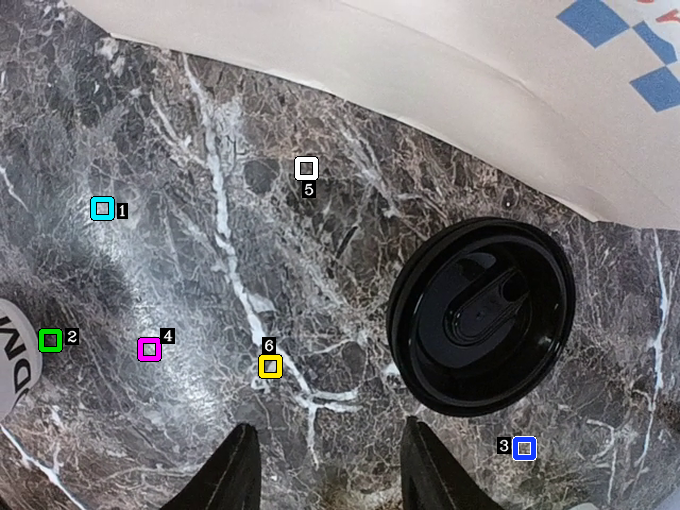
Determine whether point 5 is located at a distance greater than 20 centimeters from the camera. nope
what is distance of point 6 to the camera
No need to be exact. 17 centimeters
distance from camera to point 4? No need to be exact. 17 centimeters
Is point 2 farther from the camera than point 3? nope
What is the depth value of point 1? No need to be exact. 16 centimeters
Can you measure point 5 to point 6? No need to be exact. 10 centimeters
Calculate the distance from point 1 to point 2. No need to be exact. 9 centimeters
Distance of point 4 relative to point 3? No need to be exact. 24 centimeters
